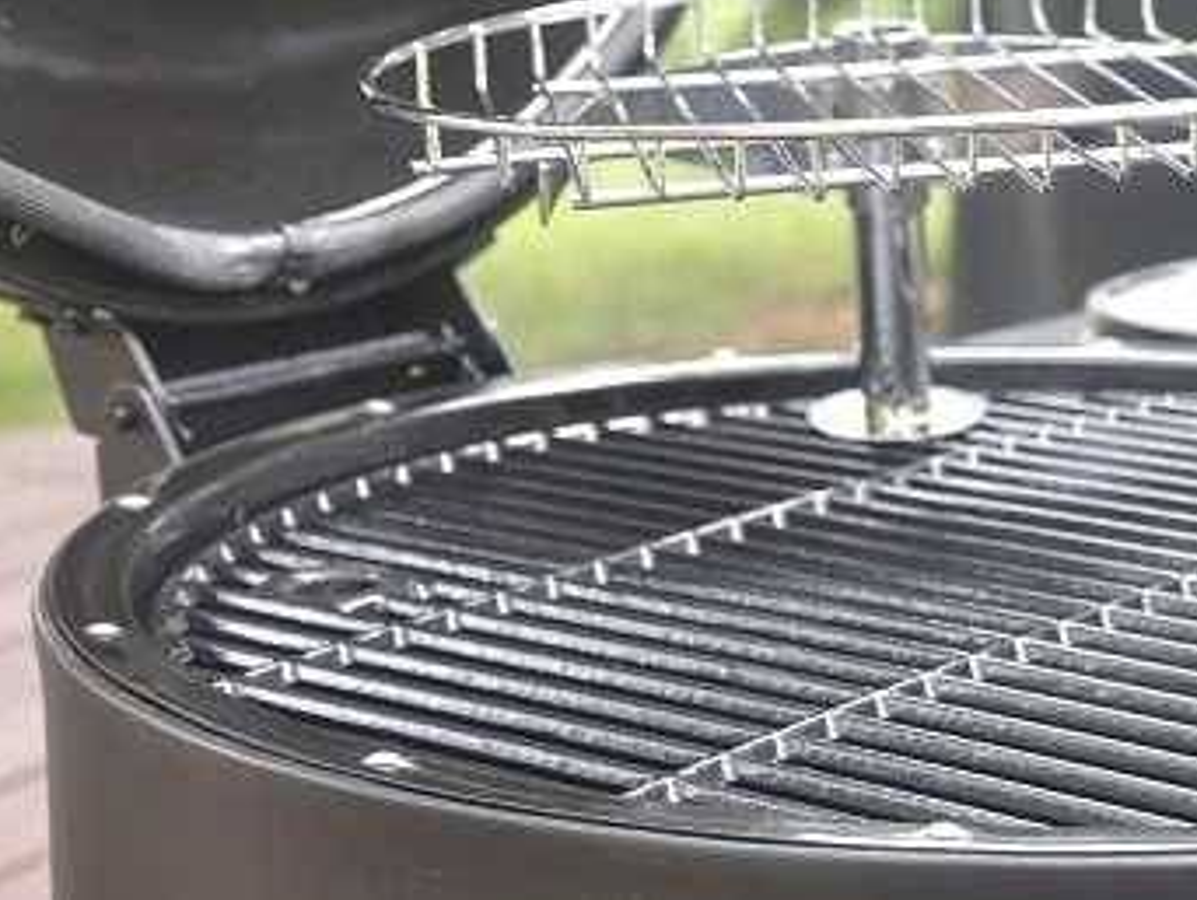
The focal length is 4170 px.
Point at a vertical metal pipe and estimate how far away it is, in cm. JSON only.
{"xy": [890, 285], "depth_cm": 123.2}
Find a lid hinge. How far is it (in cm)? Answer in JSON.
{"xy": [257, 369], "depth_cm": 125.7}
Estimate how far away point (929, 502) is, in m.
1.233
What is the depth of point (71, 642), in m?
1.048
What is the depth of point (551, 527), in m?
1.214
